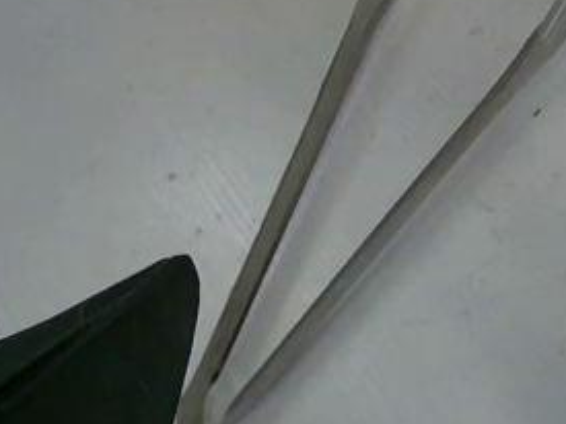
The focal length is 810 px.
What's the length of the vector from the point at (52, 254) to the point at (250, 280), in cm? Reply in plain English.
The 3D distance between the point at (52, 254) and the point at (250, 280) comes to 11.0 centimetres.

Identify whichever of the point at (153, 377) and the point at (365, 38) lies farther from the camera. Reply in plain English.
From the camera's viewpoint, the farther of the point at (153, 377) and the point at (365, 38) is the point at (365, 38).

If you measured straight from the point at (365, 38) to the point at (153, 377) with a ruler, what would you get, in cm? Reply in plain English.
Taking depth into account, the point at (365, 38) and the point at (153, 377) are 27.3 centimetres apart.

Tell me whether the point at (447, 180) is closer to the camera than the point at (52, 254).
yes

